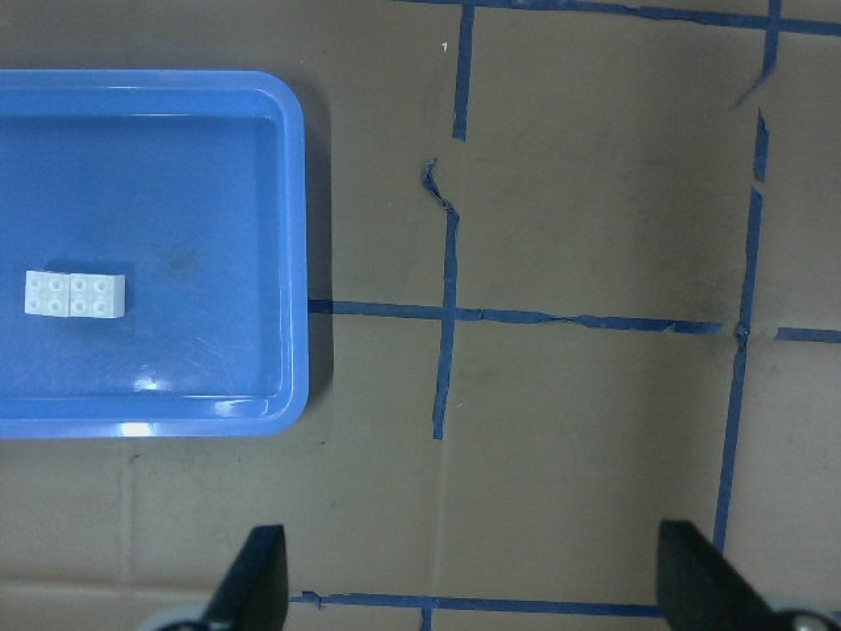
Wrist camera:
Q1. side-to-side offset of the white block at (47, 288) from fingertips
In mm, please. Return JSON. Use signs: + is left.
A1. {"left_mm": 292}

